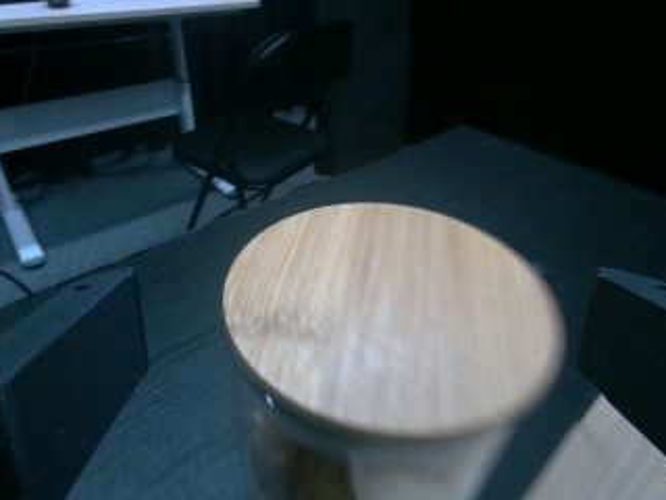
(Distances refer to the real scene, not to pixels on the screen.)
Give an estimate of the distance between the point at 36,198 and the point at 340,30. 138.0cm
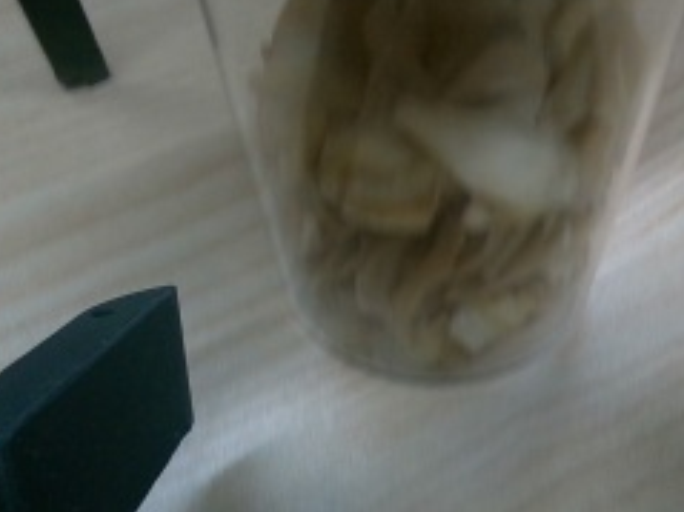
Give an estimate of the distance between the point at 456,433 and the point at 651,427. 3.6cm
